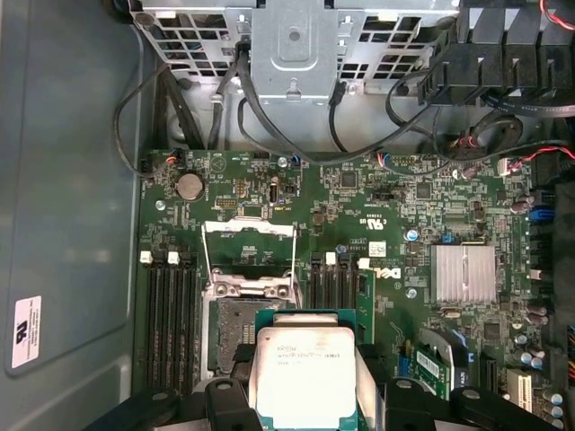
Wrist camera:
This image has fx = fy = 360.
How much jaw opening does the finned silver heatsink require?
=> 1.8 inches.
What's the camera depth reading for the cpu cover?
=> 10.4 inches.
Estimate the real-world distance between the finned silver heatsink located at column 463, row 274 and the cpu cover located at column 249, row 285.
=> 6.2 inches.
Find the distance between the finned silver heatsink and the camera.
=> 10.3 inches.
